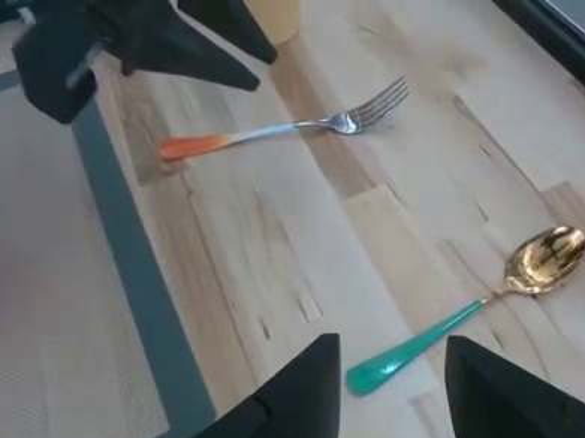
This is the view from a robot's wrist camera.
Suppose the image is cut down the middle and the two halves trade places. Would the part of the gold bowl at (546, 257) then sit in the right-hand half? no
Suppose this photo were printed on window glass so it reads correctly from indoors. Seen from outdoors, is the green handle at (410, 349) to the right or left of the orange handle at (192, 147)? left
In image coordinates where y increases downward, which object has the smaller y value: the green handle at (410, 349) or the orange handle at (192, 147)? the orange handle
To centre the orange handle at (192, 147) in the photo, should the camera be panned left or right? left
